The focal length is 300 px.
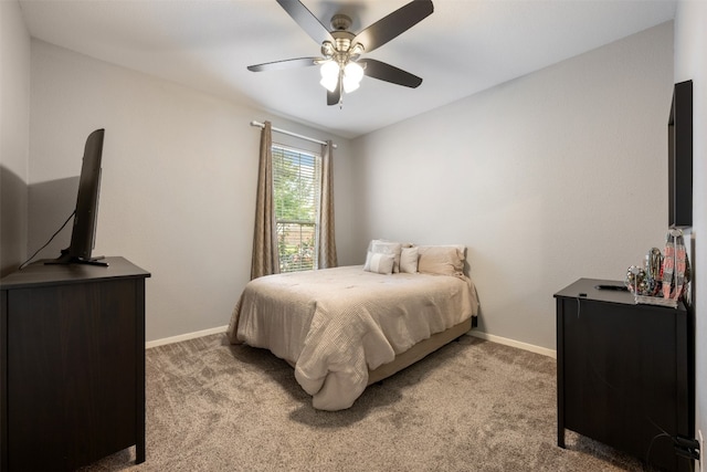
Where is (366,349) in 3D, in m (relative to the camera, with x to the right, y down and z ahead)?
(0.08, 0.72, 1.90)

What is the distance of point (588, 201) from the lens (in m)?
2.40

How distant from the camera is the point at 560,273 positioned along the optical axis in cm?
254

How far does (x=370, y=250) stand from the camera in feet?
12.1

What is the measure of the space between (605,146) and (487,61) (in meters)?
1.15

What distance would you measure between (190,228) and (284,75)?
5.81 ft

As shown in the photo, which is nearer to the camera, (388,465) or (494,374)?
(388,465)

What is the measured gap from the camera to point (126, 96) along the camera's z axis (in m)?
2.70

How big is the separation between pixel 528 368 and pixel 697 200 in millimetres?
1662

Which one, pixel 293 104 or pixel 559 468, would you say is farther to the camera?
pixel 293 104

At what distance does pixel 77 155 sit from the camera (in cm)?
248

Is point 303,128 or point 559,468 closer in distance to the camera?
point 559,468

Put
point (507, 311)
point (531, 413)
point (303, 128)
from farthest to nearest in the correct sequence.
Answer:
point (303, 128) > point (507, 311) > point (531, 413)

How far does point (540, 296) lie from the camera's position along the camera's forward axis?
2658 mm

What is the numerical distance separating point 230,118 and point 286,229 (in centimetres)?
143

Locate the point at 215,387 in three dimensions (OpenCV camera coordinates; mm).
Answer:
(-942, 1037, 2051)

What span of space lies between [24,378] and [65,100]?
2.36 metres

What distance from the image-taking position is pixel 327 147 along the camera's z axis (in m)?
4.17

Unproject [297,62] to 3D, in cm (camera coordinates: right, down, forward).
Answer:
(-39, -122, 210)

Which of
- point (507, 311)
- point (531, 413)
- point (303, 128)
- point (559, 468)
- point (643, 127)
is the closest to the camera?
point (559, 468)

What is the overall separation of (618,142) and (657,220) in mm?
635

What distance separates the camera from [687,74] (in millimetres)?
1466

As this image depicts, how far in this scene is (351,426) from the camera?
1647 mm
